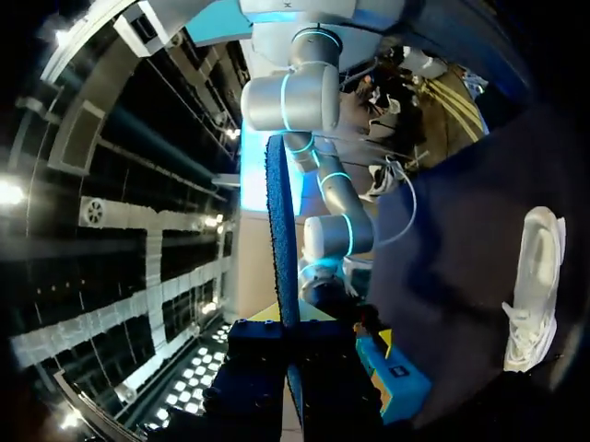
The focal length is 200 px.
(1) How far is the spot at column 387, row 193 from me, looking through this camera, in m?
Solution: 0.885 m
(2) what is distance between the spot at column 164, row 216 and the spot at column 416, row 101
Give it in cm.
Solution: 538.9 cm
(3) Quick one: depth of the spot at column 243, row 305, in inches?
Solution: 99.6 in
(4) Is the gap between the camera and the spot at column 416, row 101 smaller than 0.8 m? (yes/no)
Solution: No
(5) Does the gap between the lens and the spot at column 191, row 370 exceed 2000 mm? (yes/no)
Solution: Yes
